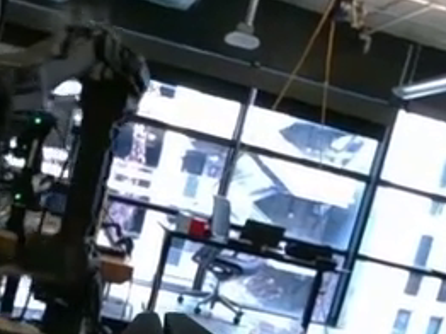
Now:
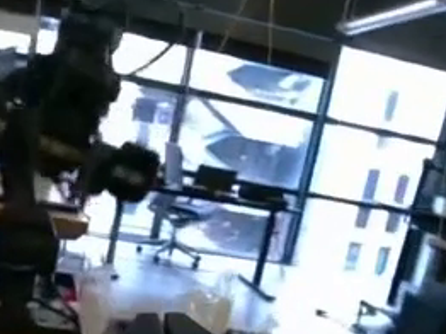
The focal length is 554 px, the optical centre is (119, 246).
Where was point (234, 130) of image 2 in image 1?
[282, 187]
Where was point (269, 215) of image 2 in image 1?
[316, 275]
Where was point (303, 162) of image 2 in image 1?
[354, 223]
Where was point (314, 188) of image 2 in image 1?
[363, 250]
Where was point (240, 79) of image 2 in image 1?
[292, 137]
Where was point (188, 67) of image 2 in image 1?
[240, 122]
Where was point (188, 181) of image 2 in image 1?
[234, 235]
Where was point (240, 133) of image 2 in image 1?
[289, 191]
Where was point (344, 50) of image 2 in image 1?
[400, 113]
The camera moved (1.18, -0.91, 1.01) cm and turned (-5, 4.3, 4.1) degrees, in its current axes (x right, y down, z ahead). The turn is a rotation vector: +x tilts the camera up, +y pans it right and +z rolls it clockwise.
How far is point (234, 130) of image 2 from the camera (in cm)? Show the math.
In image 1: (282, 187)
Lens distortion: small
Without the rotation = (282, 187) rotated by (5, -4.3, -4.1) degrees = (233, 129)
Shift in x = 233 - 234 = -1 px, too small to triangulate
Estimated depth ≈ 454.9 cm
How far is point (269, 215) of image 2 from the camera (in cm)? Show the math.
In image 1: (316, 275)
Lens distortion: small
Without the rotation = (316, 275) rotated by (5, -4.3, -4.1) degrees = (270, 214)
Shift in x = 270 - 269 = 1 px, too small to triangulate
Estimated depth ≈ 449.4 cm
